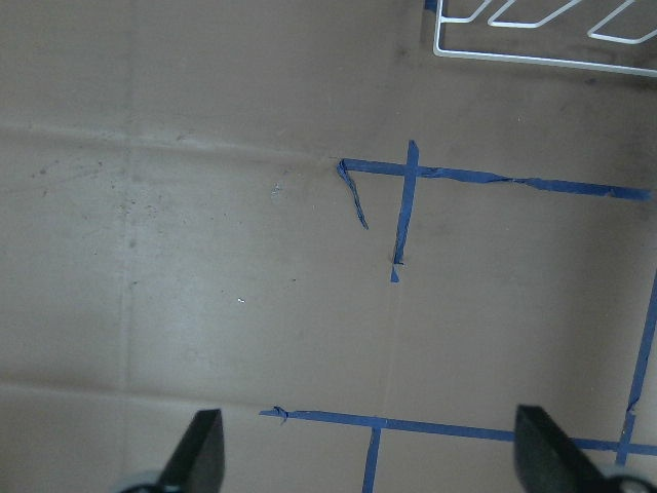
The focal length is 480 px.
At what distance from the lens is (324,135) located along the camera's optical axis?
1.387 feet

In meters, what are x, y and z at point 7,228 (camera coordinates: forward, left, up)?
(0.439, 0.298, 0.017)

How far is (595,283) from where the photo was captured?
439 mm

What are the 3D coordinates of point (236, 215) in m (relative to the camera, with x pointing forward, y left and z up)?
(0.435, 0.086, 0.029)

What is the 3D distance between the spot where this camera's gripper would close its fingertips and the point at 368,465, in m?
0.349

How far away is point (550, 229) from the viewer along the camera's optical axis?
0.432m

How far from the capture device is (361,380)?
0.457 meters

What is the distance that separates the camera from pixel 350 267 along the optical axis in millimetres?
440

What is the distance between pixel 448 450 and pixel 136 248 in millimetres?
355

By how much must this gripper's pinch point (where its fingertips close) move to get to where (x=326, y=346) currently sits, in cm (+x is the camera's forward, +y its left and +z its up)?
(29.2, 1.5, -3.7)

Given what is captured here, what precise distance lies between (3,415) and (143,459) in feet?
0.473

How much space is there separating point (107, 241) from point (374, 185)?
250mm

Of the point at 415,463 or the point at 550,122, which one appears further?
the point at 415,463

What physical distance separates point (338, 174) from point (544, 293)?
22.0 cm

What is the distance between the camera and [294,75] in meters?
0.415

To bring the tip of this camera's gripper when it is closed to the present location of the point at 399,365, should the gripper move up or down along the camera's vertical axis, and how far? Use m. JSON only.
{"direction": "down", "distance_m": 0.055}

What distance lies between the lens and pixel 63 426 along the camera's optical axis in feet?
1.538

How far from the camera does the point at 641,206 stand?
1.403ft

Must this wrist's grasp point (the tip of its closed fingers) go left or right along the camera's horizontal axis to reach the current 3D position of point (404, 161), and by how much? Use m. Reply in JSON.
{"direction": "right", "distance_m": 0.054}

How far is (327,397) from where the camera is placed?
0.460 metres

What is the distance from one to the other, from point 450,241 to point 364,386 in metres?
0.160

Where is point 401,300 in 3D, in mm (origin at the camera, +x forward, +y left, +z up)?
(444, -66, -50)

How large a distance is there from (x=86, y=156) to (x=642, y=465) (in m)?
0.603

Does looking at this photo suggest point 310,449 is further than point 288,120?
Yes
